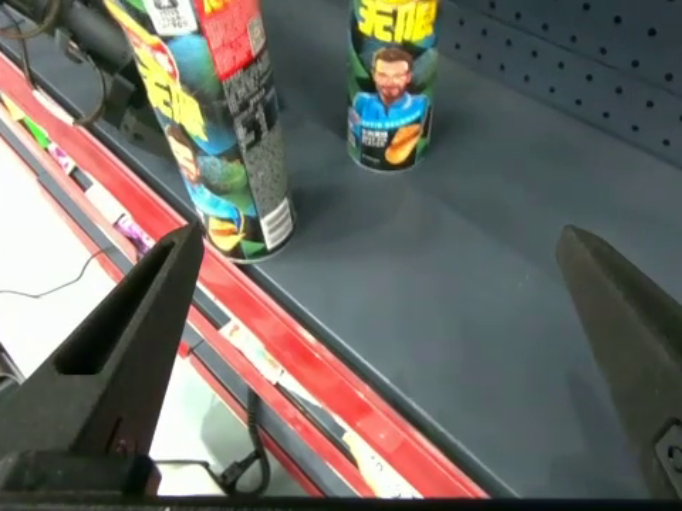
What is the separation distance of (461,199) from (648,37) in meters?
0.168

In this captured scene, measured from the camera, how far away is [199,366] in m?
1.157

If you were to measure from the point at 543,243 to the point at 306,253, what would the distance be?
16.3 cm

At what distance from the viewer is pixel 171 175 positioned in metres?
0.371

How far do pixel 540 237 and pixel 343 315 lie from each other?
15.0 cm

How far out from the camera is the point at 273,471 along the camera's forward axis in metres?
1.058

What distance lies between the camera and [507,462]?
24.0 centimetres

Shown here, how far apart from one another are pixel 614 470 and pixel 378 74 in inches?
10.03

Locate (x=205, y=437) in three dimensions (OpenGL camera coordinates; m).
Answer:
(-0.324, -0.438, -1.120)

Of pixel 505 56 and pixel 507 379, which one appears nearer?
pixel 507 379

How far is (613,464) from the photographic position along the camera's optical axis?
0.782 ft

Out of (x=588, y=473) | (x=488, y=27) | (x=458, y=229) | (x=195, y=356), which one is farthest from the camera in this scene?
(x=195, y=356)

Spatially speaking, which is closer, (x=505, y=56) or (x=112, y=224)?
(x=505, y=56)

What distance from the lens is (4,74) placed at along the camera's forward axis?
490 millimetres

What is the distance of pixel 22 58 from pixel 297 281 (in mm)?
396

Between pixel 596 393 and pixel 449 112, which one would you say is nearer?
pixel 596 393

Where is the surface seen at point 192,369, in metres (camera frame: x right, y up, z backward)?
(-0.380, -0.294, -1.200)

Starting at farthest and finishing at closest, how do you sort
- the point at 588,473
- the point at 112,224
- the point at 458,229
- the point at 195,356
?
the point at 195,356 > the point at 112,224 > the point at 458,229 > the point at 588,473

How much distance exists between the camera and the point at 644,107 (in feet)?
1.155

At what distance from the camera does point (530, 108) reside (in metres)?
0.404

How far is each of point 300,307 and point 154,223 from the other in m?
0.156

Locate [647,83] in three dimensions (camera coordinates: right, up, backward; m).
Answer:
(0.225, 0.127, -0.341)

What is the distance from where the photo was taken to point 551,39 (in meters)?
0.370
